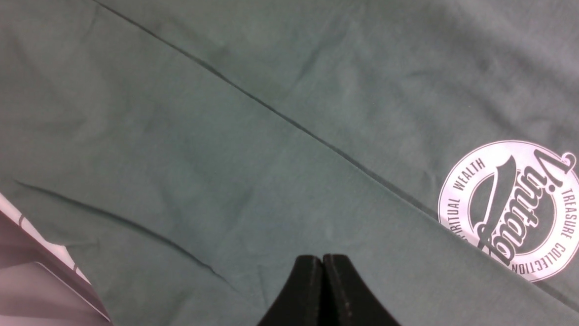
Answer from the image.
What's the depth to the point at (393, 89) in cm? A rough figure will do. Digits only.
26
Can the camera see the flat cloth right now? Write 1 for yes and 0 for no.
1
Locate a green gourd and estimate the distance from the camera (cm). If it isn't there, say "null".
null
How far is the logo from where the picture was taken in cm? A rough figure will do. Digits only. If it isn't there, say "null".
25
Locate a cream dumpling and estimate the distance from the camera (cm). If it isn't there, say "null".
null
